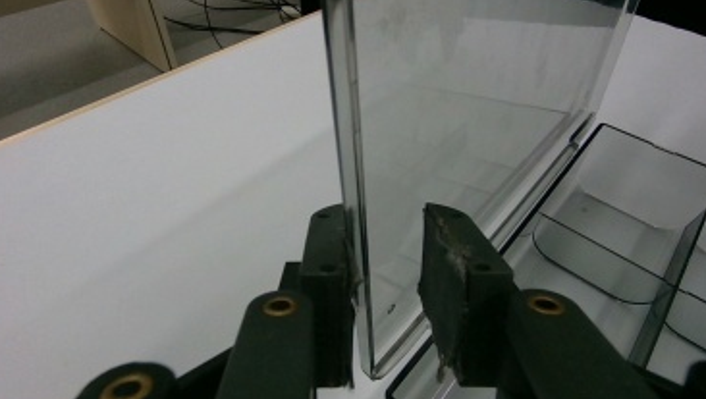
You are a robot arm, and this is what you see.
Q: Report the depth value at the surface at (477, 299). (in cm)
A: 8 cm
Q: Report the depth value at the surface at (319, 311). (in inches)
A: 3 in
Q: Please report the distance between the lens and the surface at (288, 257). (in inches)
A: 8 in
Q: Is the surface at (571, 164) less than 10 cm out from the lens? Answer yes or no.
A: No
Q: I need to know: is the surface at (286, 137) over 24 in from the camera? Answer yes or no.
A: No
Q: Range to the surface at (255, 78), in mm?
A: 332 mm
